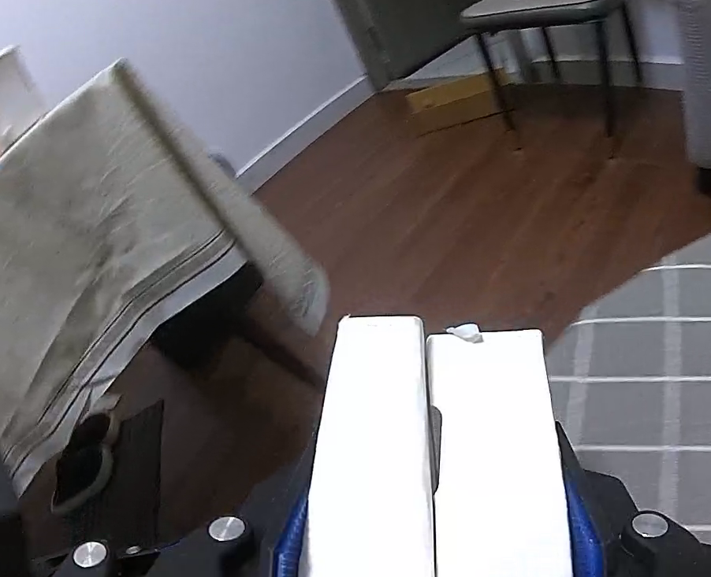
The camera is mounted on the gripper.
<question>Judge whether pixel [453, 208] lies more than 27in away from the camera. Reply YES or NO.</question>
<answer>YES.</answer>
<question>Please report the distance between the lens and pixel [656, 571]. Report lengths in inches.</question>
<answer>2.1</answer>
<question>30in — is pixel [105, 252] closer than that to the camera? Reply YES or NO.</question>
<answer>YES.</answer>
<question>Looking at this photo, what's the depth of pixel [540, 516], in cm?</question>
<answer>7.7</answer>
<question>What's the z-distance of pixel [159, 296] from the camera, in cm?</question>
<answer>54.9</answer>
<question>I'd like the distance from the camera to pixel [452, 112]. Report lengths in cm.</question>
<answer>160.0</answer>
